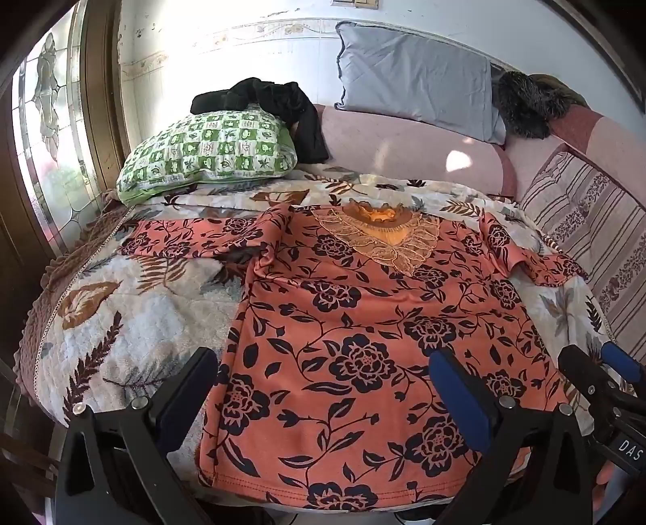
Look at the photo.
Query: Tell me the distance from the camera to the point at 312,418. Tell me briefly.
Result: About 8.8 inches from the camera.
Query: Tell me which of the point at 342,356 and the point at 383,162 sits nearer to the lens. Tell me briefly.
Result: It looks like the point at 342,356 is nearer.
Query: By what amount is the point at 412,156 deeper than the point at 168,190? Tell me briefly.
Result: Estimated 3.9 inches.
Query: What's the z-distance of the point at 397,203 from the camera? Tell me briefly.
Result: It's 22.6 inches away.
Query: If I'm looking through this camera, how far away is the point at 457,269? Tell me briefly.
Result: Roughly 15.9 inches from the viewpoint.
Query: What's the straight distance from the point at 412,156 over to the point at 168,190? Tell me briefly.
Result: Roughly 27.5 inches in a straight line.
